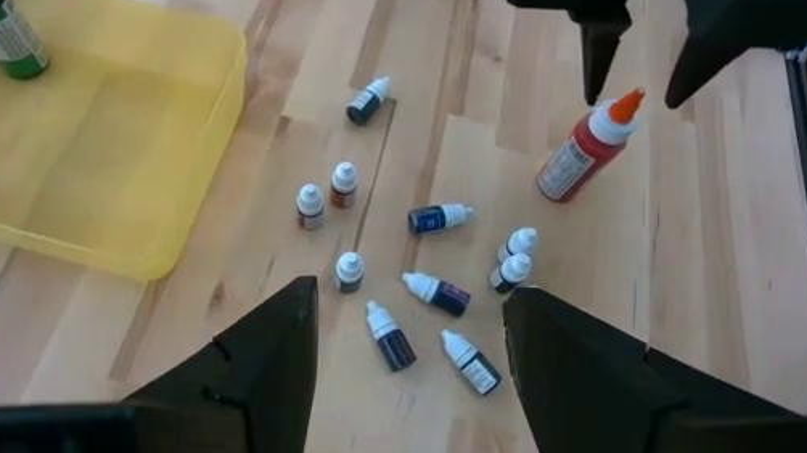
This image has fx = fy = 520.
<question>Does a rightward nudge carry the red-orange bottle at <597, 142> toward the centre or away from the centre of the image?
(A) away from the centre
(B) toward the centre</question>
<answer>(A) away from the centre</answer>
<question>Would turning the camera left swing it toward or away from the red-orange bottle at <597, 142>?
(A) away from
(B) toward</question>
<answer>(A) away from</answer>
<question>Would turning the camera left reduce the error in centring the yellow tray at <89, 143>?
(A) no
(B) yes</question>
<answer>(B) yes</answer>
